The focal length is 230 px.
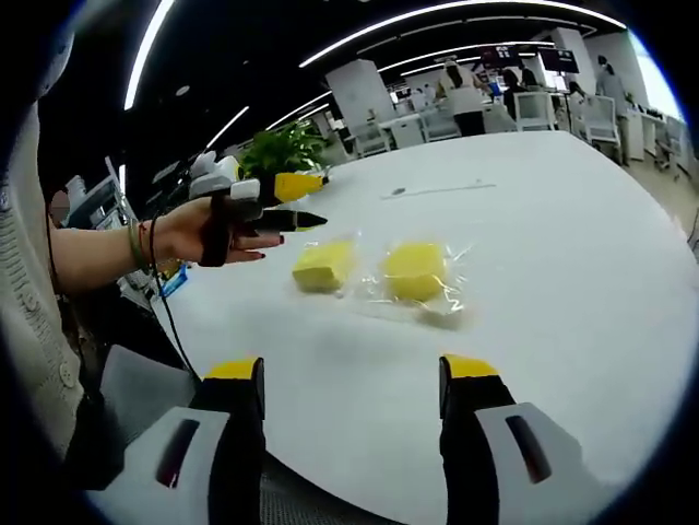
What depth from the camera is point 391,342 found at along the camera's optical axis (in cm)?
24.4

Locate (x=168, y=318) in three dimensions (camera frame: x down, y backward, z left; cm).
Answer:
(19.7, -56.9, 60.2)

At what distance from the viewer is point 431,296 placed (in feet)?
0.872

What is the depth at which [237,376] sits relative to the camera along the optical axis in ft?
0.273

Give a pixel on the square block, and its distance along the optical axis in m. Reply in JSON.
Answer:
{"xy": [322, 265], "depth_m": 0.356}

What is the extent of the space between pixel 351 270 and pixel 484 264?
213 mm

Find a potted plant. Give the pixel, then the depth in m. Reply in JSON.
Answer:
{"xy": [286, 150], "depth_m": 0.743}

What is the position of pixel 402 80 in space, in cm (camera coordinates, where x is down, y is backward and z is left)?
(-477.3, -469.7, -137.8)

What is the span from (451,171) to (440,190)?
137 mm

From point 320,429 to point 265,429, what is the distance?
0.073 m

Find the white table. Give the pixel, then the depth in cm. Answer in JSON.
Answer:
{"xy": [546, 253], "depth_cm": 23.0}

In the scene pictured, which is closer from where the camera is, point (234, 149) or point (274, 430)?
point (274, 430)

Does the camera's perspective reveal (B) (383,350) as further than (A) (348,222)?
No

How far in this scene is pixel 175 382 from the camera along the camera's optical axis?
0.265 m

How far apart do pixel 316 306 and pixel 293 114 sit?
6213 mm

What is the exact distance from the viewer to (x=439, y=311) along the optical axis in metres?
0.249

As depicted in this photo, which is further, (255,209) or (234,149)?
(234,149)

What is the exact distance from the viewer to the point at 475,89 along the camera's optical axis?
178.6 centimetres

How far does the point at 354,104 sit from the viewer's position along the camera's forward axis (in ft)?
15.157

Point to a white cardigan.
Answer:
(34, 317)

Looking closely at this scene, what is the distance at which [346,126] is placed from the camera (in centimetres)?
497.3
